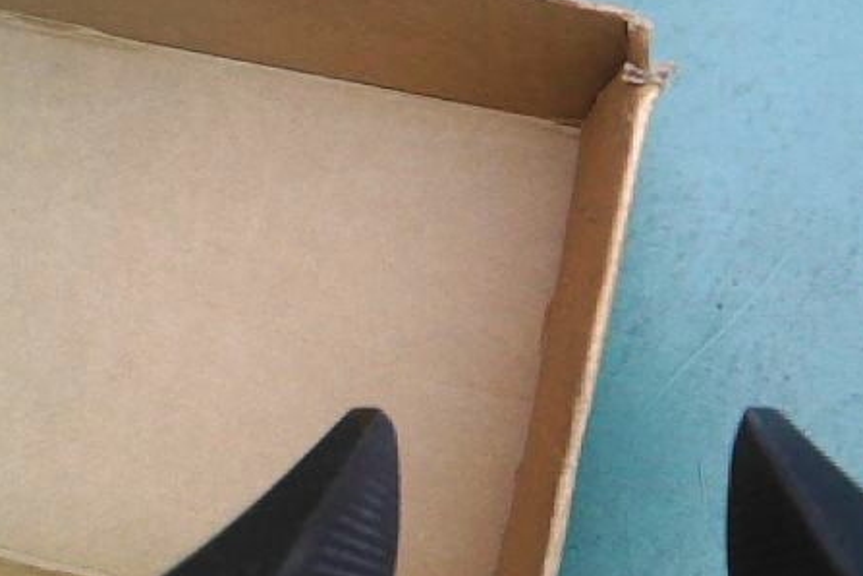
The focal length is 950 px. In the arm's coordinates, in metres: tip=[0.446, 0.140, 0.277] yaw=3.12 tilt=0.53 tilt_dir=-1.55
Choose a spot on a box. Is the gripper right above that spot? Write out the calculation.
Box: at (265, 182)
Where the gripper would land: (563, 423)
Offset right in the image ≈ -0.098 m
Offset up in the image ≈ 0.075 m
Image right, in the arm's axes = (cos(yaw), sin(yaw)) = (cos(3.12), sin(3.12)) = (-1.000, 0.022)
Image up, in the arm's axes = (-sin(yaw), cos(yaw)) = (-0.022, -1.000)
Move = offset right * image right + offset up * image up = -0.098 * (-1.000, 0.022) + 0.075 * (-0.022, -1.000) = (0.096, -0.077) m
Target = tip + move = (0.446, 0.140) + (0.096, -0.077) = (0.542, 0.063) m
Distance to move = sqrt(0.096^2 + (-0.077)^2) = 0.123 m
Lined up (within 0.02 m)? 0.123 >= 0.02, so no
